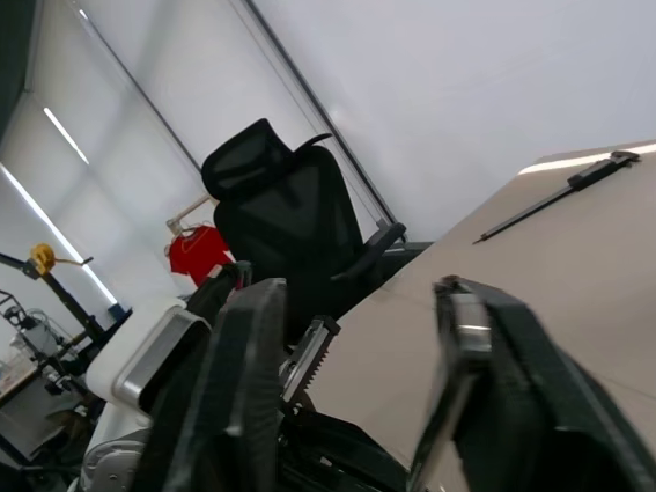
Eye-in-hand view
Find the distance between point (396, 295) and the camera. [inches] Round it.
approx. 28 inches
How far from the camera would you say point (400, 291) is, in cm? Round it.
approx. 71 centimeters
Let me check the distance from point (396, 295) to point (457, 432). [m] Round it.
approx. 0.63 meters
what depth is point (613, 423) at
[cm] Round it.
approx. 6 centimeters
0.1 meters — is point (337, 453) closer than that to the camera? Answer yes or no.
no
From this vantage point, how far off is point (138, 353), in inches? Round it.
approx. 7 inches
